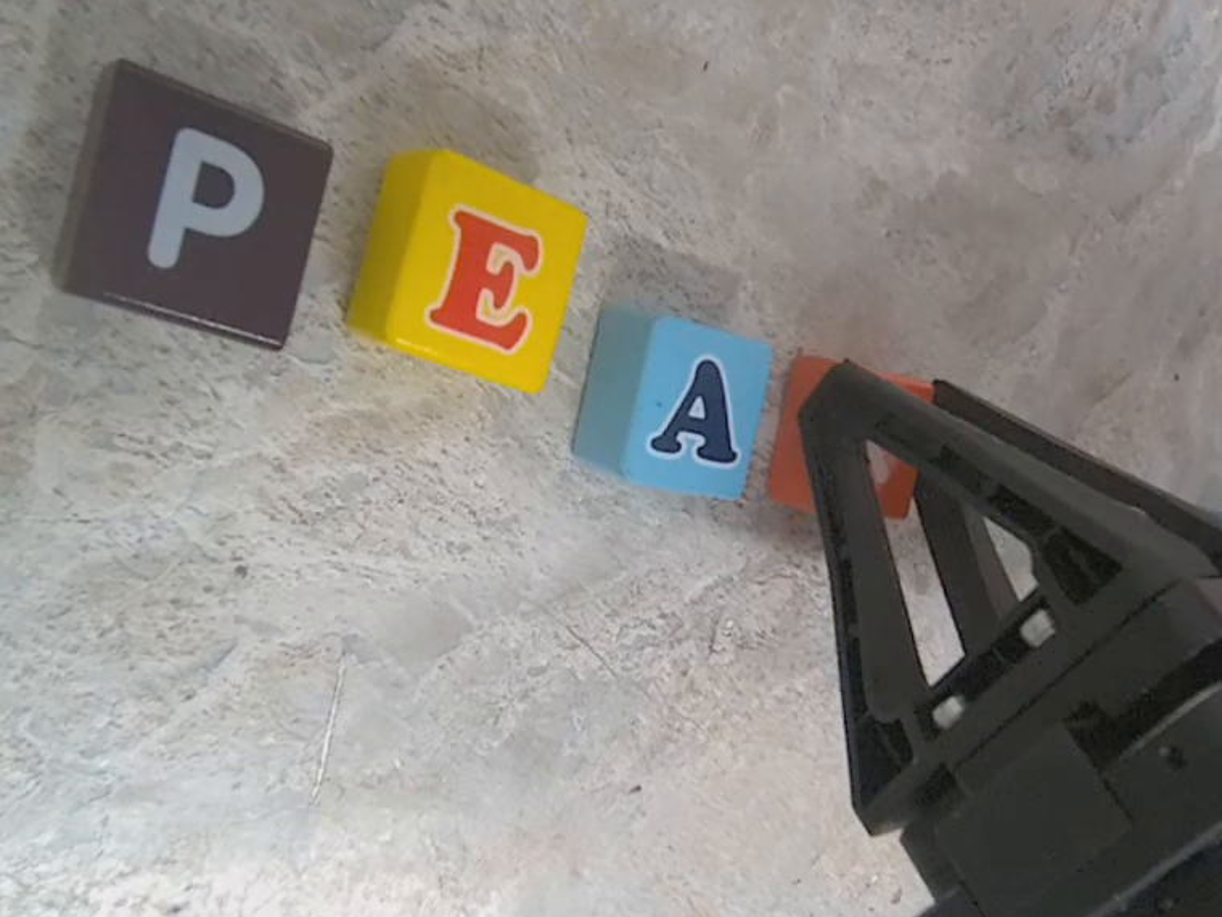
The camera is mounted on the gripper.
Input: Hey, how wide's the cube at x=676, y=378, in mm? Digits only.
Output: 33
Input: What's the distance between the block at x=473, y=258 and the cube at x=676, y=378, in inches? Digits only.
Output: 2
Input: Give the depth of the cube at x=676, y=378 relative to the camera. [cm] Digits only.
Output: 19
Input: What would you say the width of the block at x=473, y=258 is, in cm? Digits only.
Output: 3
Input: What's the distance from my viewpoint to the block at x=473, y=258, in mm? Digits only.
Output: 164
